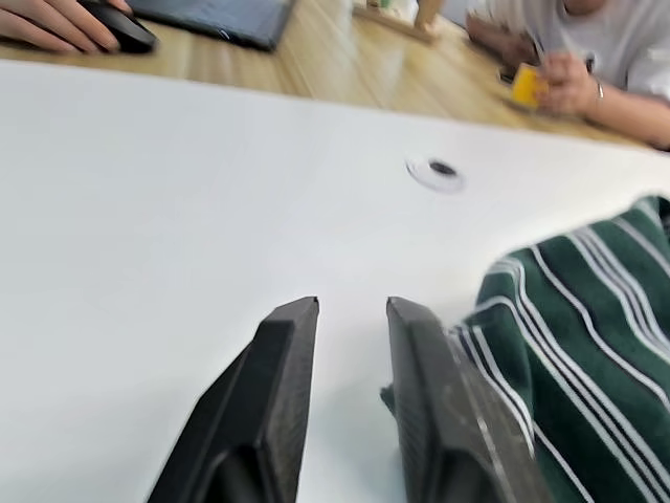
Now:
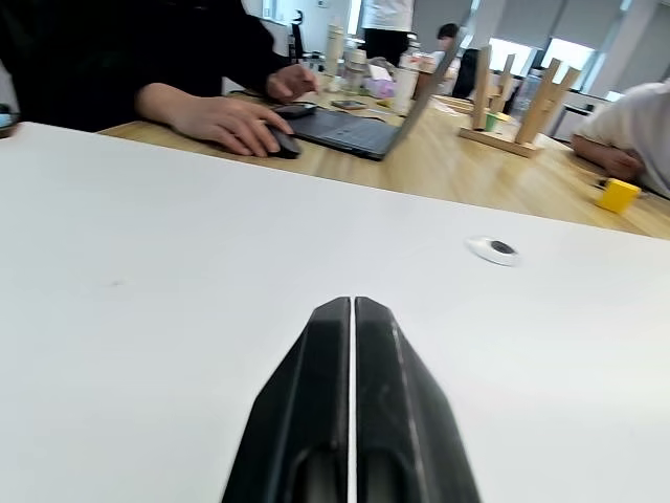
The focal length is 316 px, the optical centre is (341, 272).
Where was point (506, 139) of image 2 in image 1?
[405, 19]
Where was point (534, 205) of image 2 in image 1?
[450, 105]
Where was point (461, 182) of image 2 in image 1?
[373, 79]
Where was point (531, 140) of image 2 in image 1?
[430, 21]
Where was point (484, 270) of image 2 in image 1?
[428, 198]
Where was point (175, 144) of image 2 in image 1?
out of view
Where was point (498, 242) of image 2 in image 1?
[432, 158]
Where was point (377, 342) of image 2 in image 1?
on the gripper
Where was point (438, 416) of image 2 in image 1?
on the gripper
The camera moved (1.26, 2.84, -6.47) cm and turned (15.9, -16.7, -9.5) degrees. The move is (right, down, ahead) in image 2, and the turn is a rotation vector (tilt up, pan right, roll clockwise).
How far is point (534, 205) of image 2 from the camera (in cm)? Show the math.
In image 1: (450, 105)
Lens distortion: small
With the camera's turn undone = (450, 105) rotated by (-15.9, 16.7, 9.5) degrees = (572, 216)
Parallax in x = 572 − 534 = 38 px
Pixels from centre = 572 − 341 = 231 px
Depth = (focal length × move right − pixels from centre × move ahead) ÷ parallax = (316 × 1.26 − 231 × (-6.47)) ÷ 38 = (398.16 − (-1494.57)) ÷ 38 = 1892.73 ÷ 38 = 49.8 cm
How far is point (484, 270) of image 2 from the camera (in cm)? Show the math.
In image 1: (428, 198)
Lens distortion: small
With the camera's turn undone = (428, 198) rotated by (-15.9, 16.7, 9.5) degrees = (541, 309)
Parallax in x = 541 − 484 = 57 px
Pixels from centre = 541 − 341 = 200 px
Depth = (focal length × move right − pixels from centre × move ahead) ÷ parallax = (316 × 1.26 − 200 × (-6.47)) ÷ 57 = (398.16 − (-1294)) ÷ 57 = 1692.16 ÷ 57 = 29.7 cm
